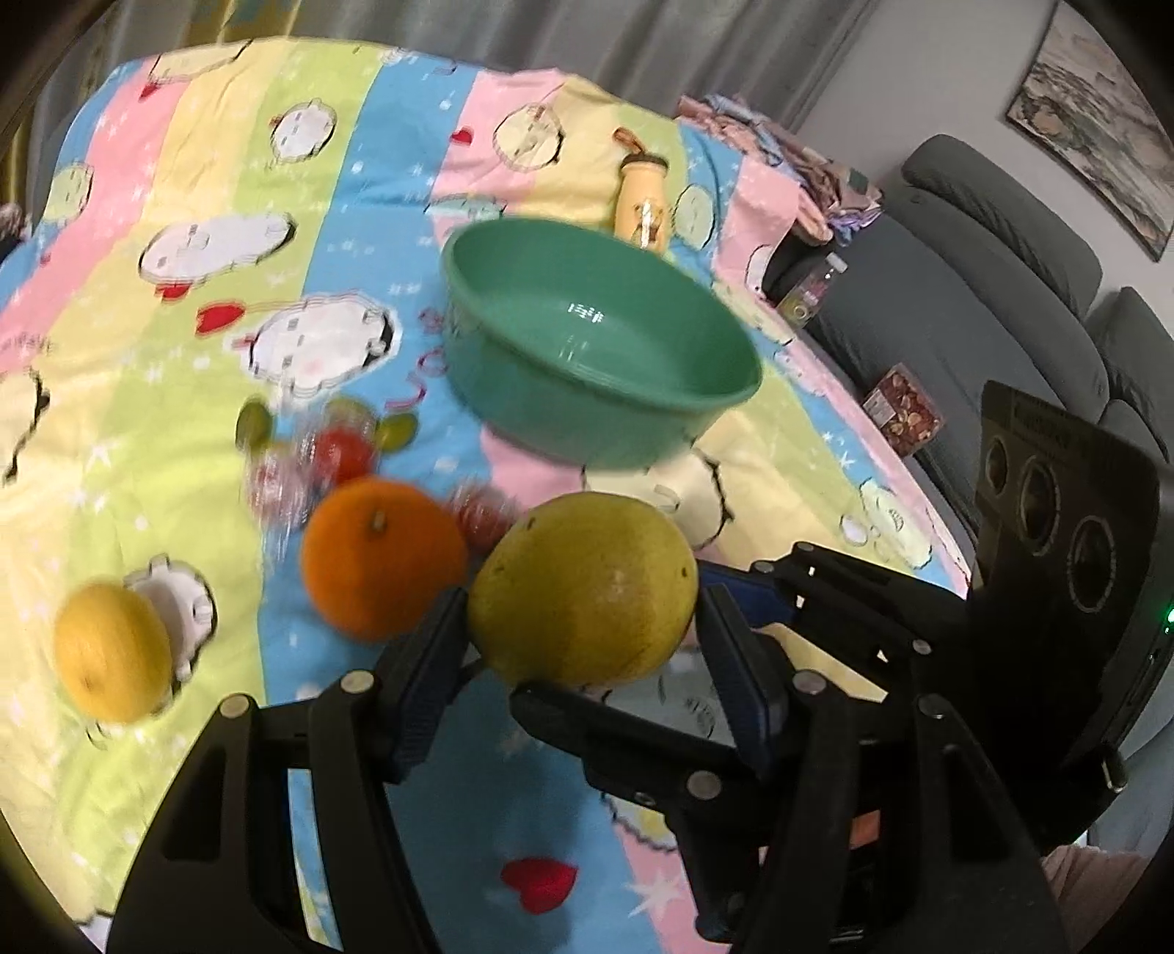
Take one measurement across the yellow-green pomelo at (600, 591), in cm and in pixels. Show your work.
Actual span ≈ 5.9 cm
Opposite edges: (471, 585), (696, 597)
Span in pixels = √((696 − 471)² + (597 − 585)²) = 225 px
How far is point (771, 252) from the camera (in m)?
0.69
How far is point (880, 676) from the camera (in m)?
0.11
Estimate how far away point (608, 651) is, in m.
0.10
